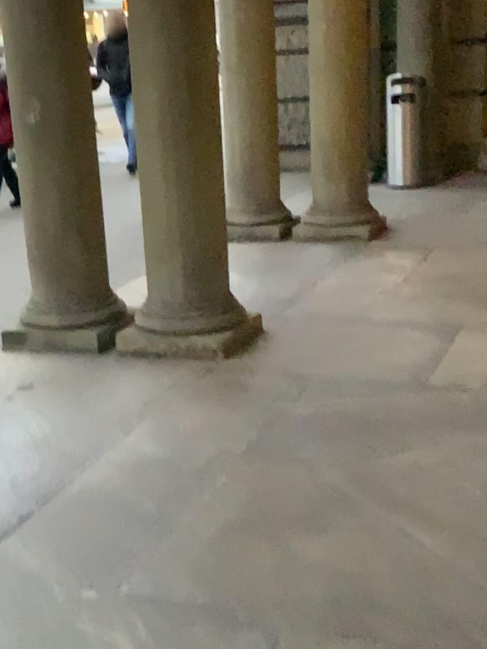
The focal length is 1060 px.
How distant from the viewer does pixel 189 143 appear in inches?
192

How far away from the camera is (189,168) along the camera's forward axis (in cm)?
491

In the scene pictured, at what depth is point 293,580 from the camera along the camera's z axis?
2930mm

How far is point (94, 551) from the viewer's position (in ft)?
10.4

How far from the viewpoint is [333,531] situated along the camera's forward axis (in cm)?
322

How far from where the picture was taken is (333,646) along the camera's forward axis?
102 inches

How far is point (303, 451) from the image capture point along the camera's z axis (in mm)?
3858

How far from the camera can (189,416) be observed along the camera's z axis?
428cm

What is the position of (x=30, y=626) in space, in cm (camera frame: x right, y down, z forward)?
(-56, 79, 274)

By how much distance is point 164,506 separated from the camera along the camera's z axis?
136 inches

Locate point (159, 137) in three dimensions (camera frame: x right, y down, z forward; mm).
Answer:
(-392, -868, 4928)
